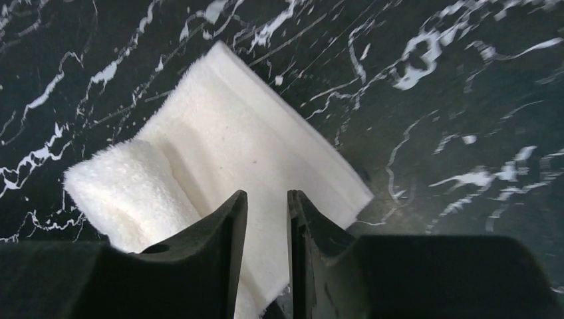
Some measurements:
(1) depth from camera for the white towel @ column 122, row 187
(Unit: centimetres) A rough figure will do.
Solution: 17 centimetres.
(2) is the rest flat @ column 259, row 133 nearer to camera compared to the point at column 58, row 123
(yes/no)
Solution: Yes.
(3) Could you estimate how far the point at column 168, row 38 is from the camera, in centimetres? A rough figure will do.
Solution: 24 centimetres.
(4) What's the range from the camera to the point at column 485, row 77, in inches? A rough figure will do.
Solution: 7 inches.
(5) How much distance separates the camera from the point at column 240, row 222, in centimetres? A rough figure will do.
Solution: 12 centimetres.
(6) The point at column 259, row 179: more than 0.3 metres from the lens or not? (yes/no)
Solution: No.
